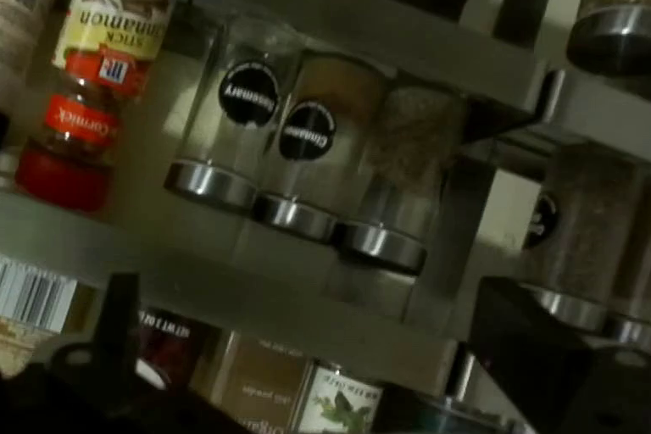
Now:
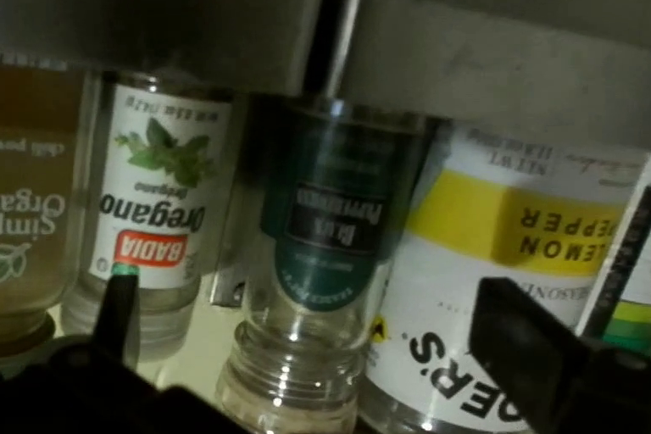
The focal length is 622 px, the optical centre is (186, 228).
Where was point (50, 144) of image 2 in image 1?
[284, 397]
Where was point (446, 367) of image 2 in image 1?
out of view
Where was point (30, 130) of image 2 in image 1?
[275, 387]
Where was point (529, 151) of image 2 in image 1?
out of view
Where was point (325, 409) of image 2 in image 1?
out of view
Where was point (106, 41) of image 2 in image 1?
[346, 353]
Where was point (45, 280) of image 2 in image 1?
out of view
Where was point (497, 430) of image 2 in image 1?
out of view
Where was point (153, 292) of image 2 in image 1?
out of view
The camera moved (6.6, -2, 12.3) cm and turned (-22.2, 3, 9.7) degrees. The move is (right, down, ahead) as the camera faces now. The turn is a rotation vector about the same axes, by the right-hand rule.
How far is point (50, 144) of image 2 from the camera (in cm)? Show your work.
Same point in image 1: (284, 397)
Lens distortion: small
Without the rotation = (284, 397) rotated by (22.2, -3, -9.7) degrees = (255, 137)
Shift in x = 255 - 50 = 205 px
Pixels from centre = 255 - 186 = 69 px
Depth = (focal length × move right - pixels from centre × move ahead) / shift = (622 × 6.6 - 69 × 12.3) / 205 = (4105.2 - 848.7) / 205 = 3256.5 / 205 = 15.9 cm
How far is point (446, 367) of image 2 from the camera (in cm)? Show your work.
Same point in image 1: out of view, so can't triangulate
Estimated depth ≈ 19.8 cm
